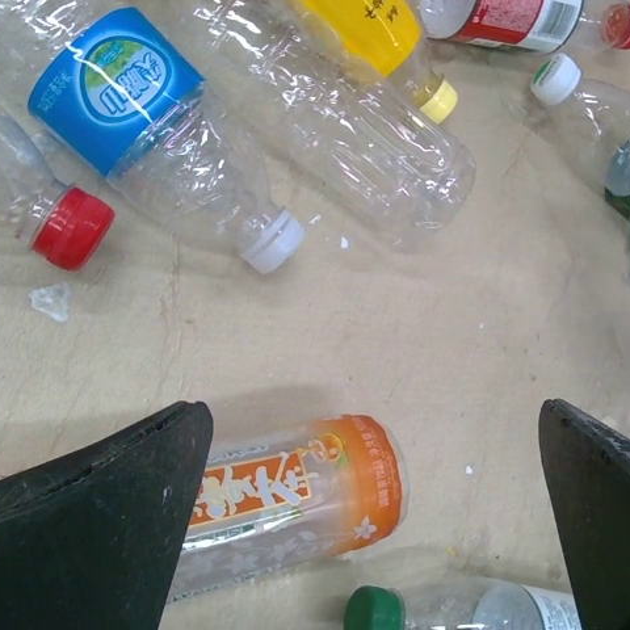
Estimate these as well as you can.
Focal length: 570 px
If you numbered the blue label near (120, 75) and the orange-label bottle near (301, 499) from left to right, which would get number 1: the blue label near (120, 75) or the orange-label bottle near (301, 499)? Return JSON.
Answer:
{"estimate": "the blue label"}
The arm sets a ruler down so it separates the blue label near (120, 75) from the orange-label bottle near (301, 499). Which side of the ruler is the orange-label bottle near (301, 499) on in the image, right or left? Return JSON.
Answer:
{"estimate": "right"}
